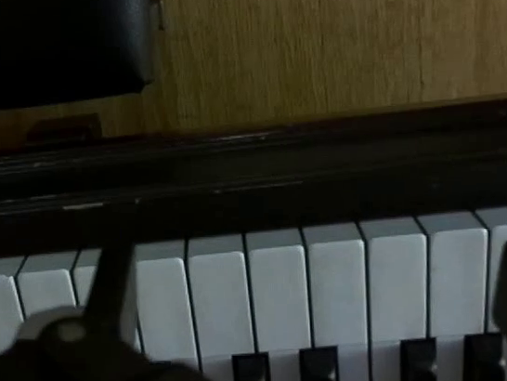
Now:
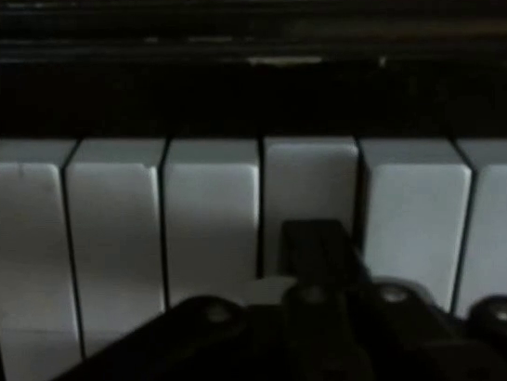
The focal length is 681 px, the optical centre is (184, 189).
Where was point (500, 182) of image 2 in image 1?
[200, 266]
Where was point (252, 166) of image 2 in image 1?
[66, 271]
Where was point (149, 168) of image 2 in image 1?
[9, 277]
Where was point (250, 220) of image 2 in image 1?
[72, 304]
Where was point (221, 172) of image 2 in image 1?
[50, 276]
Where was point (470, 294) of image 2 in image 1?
[204, 334]
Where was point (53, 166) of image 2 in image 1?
out of view
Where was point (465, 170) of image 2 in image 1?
[180, 261]
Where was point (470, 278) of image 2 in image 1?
[201, 324]
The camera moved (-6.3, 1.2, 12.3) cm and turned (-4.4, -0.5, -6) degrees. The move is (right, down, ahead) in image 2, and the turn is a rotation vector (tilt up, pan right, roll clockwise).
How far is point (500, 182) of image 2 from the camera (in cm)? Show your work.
In image 1: (200, 266)
Lens distortion: small
Corrected for the turn = (200, 266) rotated by (4.4, 0.5, 6) degrees = (200, 215)
Disparity in x = 200 − 500 = -300 px
Pixels from centre = 200 − 184 = 16 px
Depth = (focal length × move right − pixels from centre × move ahead) ÷ disparity = (681 × (-6.3) − 16 × 12.3) ÷ (-300) = (-4290.3 − 196.8) ÷ (-300) = -4487.1 ÷ (-300) = 15.0 cm
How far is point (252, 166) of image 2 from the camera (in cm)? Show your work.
In image 1: (66, 271)
Lens distortion: small
Corrected for the turn = (66, 271) rotated by (4.4, 0.5, 6) degrees = (68, 206)
Disparity in x = 68 − 252 = -184 px
Pixels from centre = 68 − 184 = -116 px
Depth = (focal length × move right − pixels from centre × move ahead) ÷ disparity = (681 × (-6.3) − (-116) × 12.3) ÷ (-184) = (-4290.3 − (-1426.8)) ÷ (-184) = -2863.5 ÷ (-184) = 15.6 cm
